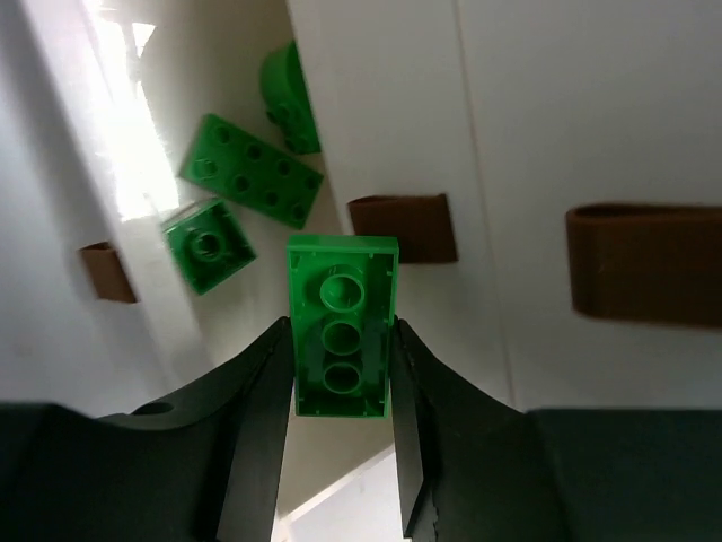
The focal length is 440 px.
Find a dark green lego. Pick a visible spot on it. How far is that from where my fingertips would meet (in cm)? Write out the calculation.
Where the fingertips would meet: at (342, 327), depth ≈ 14.9 cm
Dark green lego: at (284, 90), depth ≈ 19.5 cm
Forward = object depth - fingertip depth = 19.5 - 14.9 = 4.6 cm
Right of the fingertips ≈ -2.8 cm
Down from the fingertips ≈ -9.9 cm
Straight-line distance = √(forward² + right² + down²) = √(4.6² + (-2.8)² + (-9.9)²) = 11.3 cm
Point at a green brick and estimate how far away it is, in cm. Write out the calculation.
Location: (207, 239)
Edge pixels: (186, 212), (228, 277)
Size in the image = √((228 - 186)² + (277 - 212)²) = 77 px
True size ≈ 3.3 cm
Depth = focal length · true size / size in the image = 440 · 3.3 / 77 = 18.9 cm
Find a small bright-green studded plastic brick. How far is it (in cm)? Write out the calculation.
Location: (342, 277)
Edge pixels: (292, 325), (392, 327)
Size in the image = √((392 - 292)² + (327 - 325)²) = 100 px
True size ≈ 3.1 cm
Depth = focal length · true size / size in the image = 440 · 3.1 / 100 = 13.6 cm
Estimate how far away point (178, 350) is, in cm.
15.0
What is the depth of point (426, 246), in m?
0.130
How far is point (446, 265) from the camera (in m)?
0.132
